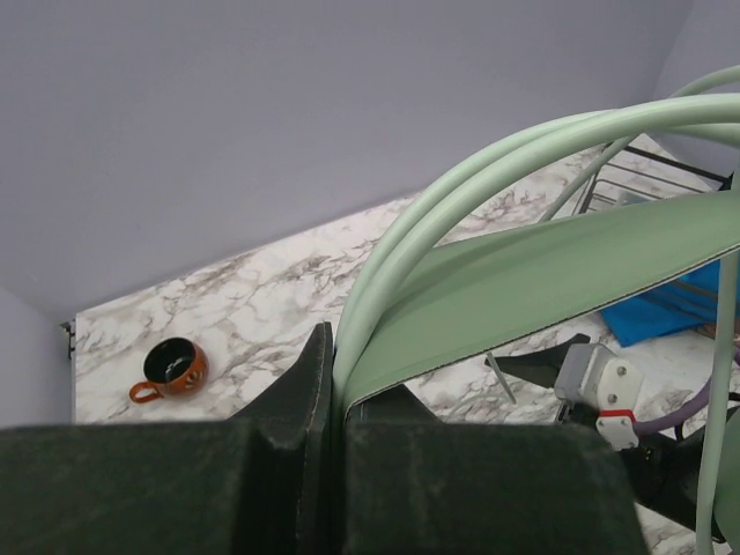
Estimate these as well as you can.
Question: Which is closer to the camera if you compare the spot at pixel (241,278) and the spot at pixel (201,174)?
Answer: The spot at pixel (201,174)

Question: How far into the scene is the spot at pixel (612,237), counting from the camera?
Answer: 0.100m

Question: What distance is the spot at pixel (554,371) from the camera at?
Answer: 0.394m

Question: Let me check the distance from the spot at pixel (399,149) to the spot at pixel (237,215).
Answer: 0.291m

